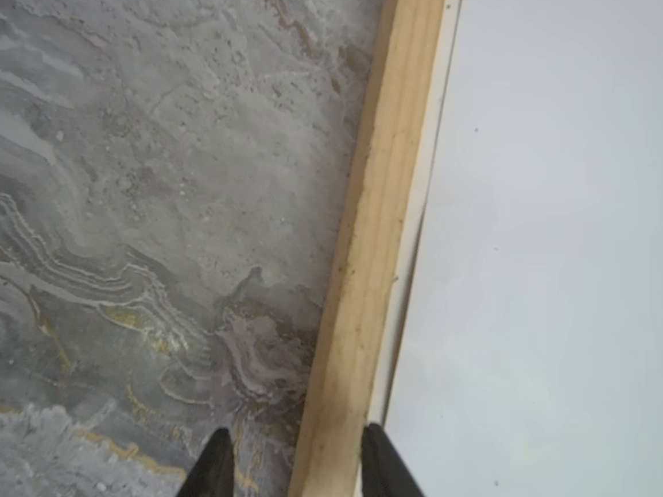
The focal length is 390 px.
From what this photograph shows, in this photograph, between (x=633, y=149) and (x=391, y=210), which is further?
(x=633, y=149)

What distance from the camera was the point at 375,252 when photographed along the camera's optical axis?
0.377ft

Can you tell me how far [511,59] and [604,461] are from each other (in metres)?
0.13

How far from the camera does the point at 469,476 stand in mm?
137

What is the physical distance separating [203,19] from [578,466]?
0.19m

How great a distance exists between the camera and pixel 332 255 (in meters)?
0.13

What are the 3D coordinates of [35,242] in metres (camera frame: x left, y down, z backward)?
(0.092, -0.002, -0.111)

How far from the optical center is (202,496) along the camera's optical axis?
0.07 meters

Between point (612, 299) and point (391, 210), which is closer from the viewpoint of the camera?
point (391, 210)

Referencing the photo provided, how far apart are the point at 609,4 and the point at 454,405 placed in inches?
5.64

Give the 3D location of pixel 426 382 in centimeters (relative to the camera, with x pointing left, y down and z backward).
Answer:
(-3.0, 4.1, -13.4)

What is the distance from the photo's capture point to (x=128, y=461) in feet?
0.39

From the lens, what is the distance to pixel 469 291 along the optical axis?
0.14 m

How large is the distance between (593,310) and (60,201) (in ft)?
0.59

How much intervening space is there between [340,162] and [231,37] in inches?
2.07

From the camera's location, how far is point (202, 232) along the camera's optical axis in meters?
0.12

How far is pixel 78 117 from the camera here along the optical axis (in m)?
0.11

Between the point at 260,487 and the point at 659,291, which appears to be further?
the point at 659,291

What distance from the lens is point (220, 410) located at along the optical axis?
122 millimetres

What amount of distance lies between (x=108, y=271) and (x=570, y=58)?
171mm

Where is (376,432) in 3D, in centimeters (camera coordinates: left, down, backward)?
(-1.0, 3.9, -9.3)
